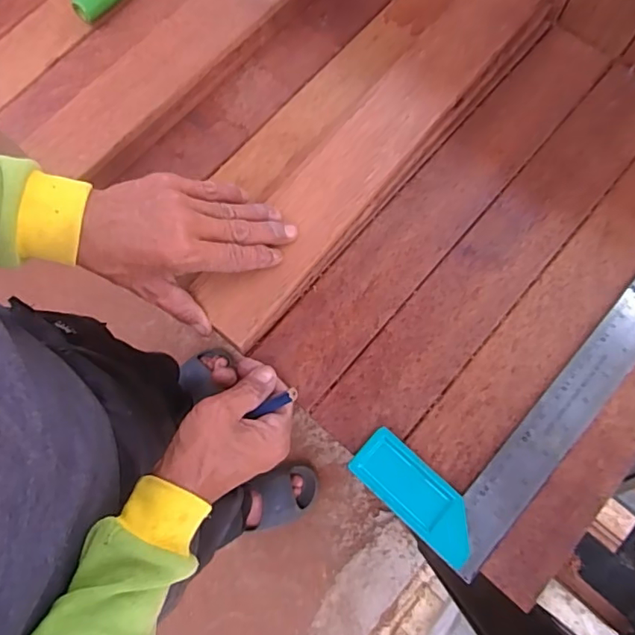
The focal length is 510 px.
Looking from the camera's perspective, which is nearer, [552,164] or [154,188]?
[154,188]

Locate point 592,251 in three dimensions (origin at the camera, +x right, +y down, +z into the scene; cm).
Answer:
(22.3, -5.4, 41.9)

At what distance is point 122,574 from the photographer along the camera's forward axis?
304 mm

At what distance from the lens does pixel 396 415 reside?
0.390 meters

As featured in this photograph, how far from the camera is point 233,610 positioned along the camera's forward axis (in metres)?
1.130

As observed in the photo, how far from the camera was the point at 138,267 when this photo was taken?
34.5cm

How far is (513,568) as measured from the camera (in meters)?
0.361

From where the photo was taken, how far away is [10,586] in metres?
0.271

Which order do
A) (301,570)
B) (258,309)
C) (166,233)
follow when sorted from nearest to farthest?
(166,233) < (258,309) < (301,570)

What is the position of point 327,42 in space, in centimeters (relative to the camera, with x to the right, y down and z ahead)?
(1.0, -26.0, 47.8)

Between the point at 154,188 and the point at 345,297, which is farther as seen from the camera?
the point at 345,297

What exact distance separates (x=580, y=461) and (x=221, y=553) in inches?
38.60

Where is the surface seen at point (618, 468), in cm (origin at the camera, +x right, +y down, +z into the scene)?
(21.5, 10.8, 37.5)

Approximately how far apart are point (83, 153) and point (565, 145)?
408 mm

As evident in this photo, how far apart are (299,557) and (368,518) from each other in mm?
170

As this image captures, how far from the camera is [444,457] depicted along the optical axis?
38.2cm

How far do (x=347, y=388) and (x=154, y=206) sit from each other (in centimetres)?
19.3

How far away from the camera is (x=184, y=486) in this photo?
12.95 inches

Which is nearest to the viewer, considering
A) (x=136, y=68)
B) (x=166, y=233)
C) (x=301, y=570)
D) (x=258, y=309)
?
(x=166, y=233)

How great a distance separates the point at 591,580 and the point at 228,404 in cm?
28.1

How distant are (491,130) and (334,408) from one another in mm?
280

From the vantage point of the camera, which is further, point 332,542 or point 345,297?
point 332,542

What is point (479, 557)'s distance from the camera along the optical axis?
0.358 metres
